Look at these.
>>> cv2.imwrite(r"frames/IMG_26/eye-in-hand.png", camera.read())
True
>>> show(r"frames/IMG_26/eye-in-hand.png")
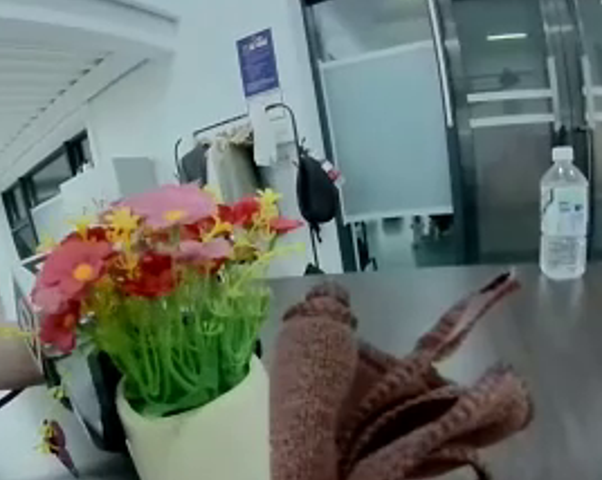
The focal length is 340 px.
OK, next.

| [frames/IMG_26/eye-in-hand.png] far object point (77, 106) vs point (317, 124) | Point (77, 106) |
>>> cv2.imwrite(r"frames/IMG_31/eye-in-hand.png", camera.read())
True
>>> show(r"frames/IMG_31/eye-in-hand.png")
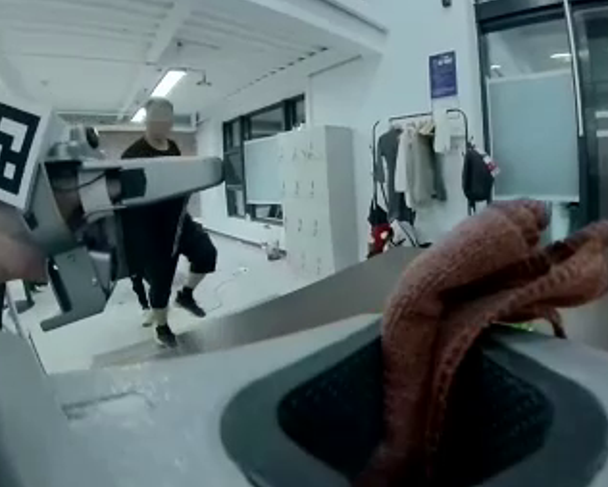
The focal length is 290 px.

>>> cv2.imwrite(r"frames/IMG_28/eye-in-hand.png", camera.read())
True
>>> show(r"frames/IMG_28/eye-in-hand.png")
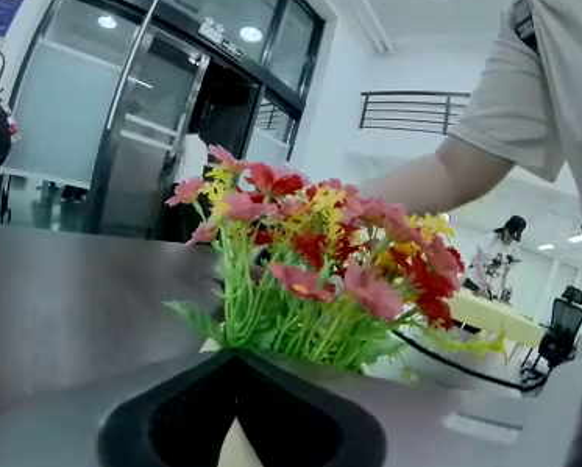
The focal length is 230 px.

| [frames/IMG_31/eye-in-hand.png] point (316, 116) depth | 3.68 metres |
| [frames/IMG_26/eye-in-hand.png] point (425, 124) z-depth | 2.32 metres |
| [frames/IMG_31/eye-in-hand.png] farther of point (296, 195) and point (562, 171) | Point (296, 195) |
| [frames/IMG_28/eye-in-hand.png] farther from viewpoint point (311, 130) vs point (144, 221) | Point (311, 130) |
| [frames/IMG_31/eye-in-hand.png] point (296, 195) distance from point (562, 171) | 2.91 metres |
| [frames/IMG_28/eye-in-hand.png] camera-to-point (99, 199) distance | 1.74 metres |
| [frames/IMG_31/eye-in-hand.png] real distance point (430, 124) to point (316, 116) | 1.92 metres |
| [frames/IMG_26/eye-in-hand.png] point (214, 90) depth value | 2.59 metres |
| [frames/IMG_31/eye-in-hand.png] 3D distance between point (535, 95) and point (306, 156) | 2.53 metres |
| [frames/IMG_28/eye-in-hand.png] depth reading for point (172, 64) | 1.92 metres |
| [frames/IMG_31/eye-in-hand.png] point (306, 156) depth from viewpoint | 3.33 metres |
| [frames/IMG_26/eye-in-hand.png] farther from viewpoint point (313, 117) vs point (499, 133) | Point (313, 117) |
